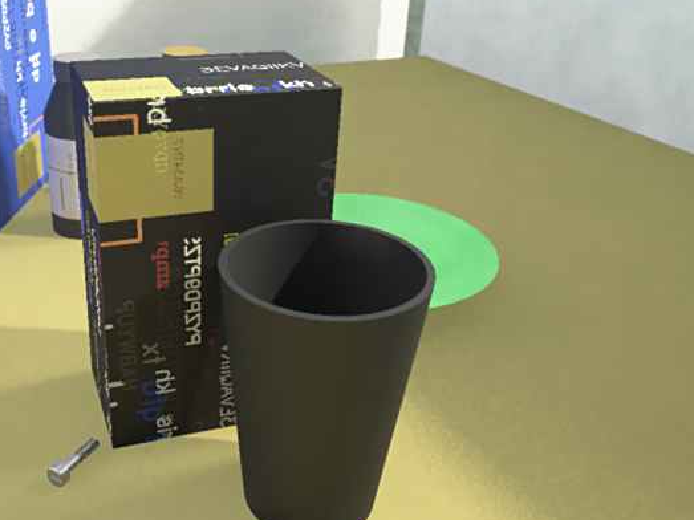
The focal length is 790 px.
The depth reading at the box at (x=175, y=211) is 306 millimetres.
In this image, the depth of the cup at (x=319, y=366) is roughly 264 millimetres.
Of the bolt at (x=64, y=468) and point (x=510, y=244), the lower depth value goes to the bolt at (x=64, y=468).
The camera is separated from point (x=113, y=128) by 280 millimetres.
